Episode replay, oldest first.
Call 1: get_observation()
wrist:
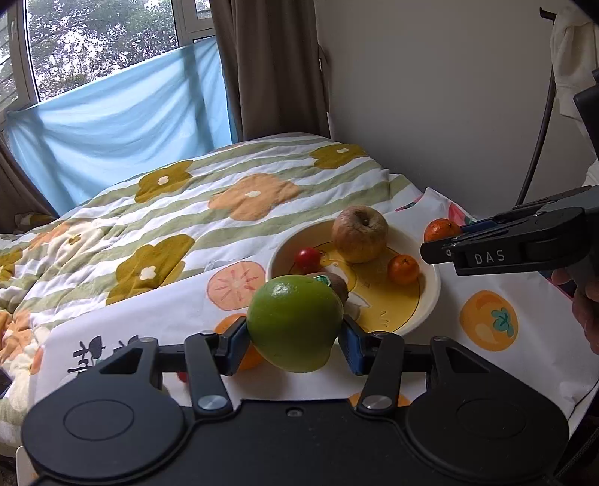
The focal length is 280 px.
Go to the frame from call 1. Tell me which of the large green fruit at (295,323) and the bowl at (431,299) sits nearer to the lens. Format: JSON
{"answer": "large green fruit"}

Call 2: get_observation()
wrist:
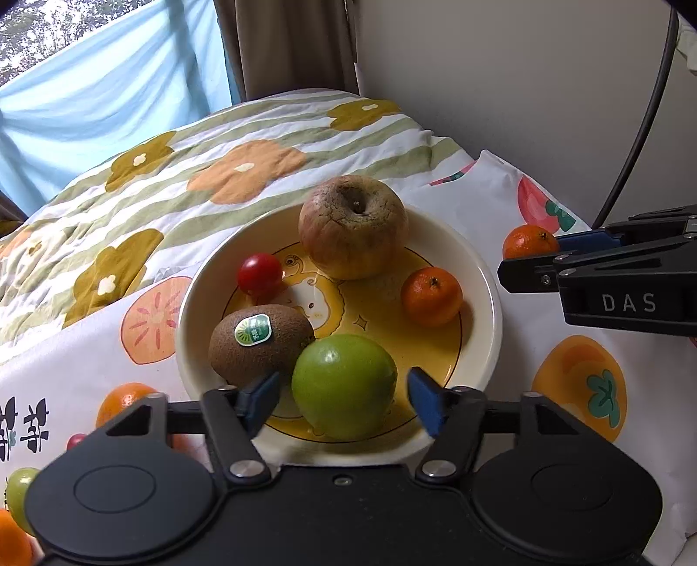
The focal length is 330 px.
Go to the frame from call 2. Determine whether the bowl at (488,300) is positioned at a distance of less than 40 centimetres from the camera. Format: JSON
{"answer": true}

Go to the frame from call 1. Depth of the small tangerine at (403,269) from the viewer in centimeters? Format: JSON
{"answer_cm": 30.2}

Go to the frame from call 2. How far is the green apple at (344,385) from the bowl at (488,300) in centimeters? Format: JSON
{"answer_cm": 10.9}

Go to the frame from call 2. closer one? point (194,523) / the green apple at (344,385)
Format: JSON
{"answer": "point (194,523)"}

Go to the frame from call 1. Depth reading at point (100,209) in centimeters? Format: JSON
{"answer_cm": 96.3}

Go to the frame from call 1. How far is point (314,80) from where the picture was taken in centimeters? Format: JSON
{"answer_cm": 124.9}

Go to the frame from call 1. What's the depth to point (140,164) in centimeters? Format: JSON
{"answer_cm": 132.2}

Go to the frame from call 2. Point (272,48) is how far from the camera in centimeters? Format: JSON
{"answer_cm": 97.2}

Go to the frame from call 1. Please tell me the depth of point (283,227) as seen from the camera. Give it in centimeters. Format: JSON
{"answer_cm": 74.8}

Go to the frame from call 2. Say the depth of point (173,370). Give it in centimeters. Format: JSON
{"answer_cm": 20.5}

